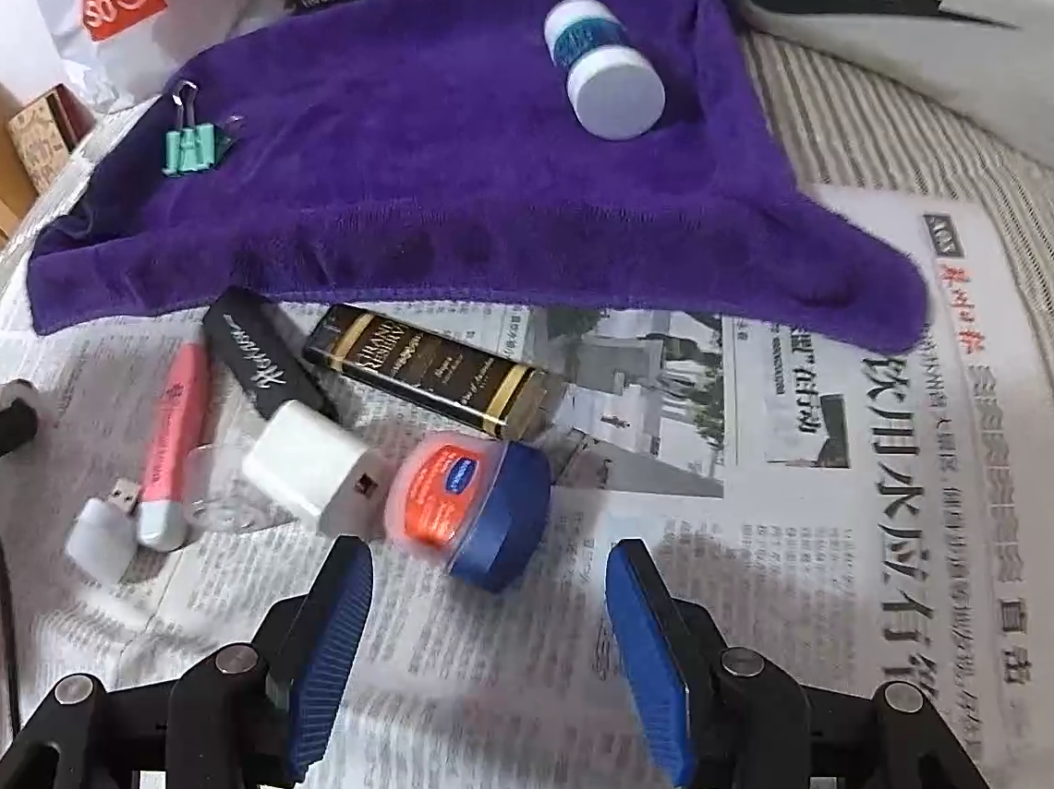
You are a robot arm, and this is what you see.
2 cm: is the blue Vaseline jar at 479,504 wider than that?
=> yes
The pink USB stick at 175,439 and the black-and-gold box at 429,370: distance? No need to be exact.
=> 9 cm
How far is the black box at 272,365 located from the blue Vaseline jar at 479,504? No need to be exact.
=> 9 cm
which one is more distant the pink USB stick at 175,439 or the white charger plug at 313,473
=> the pink USB stick
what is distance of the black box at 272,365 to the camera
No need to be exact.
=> 18 cm
